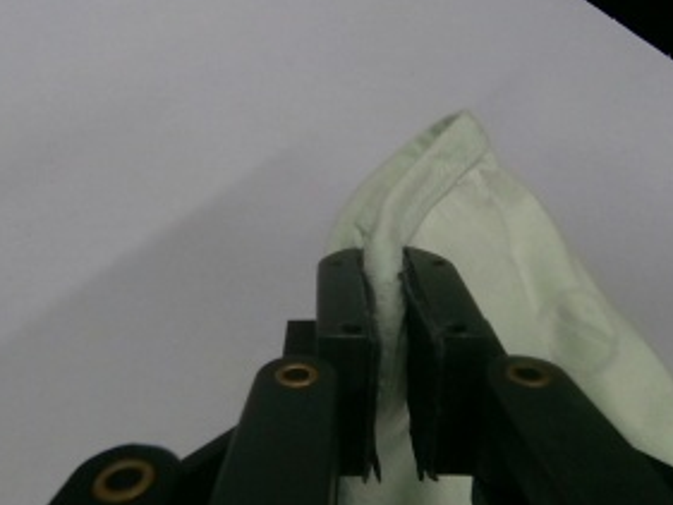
<question>How distant is the spot at pixel (353, 82) from the spot at pixel (164, 20)? In millimetres, please. Leave out the unit.</question>
<answer>102</answer>
<question>Am I right that the spot at pixel (92, 379) is closer to the camera than the spot at pixel (120, 61), or not? Answer yes or no.</question>
<answer>yes</answer>
<question>Where along the depth axis is the spot at pixel (10, 408), counting from the camera? In millimetres, please. Leave out the unit.</question>
<answer>154</answer>
<question>The spot at pixel (393, 29) and the spot at pixel (576, 92): distance? In millimetres, please. Leave out the unit.</question>
<answer>127</answer>
<question>Where along the depth axis is the spot at pixel (576, 92), counting from the camera? In millimetres, please. Leave out the unit.</question>
<answer>342</answer>
<question>Depth comparison between the spot at pixel (393, 29) and the spot at pixel (164, 20): which is farther?</question>
<answer>spot at pixel (393, 29)</answer>
<question>How far is the spot at pixel (10, 408) to the spot at pixel (120, 61)? In millimetres, please. Leave out the unit.</question>
<answer>163</answer>
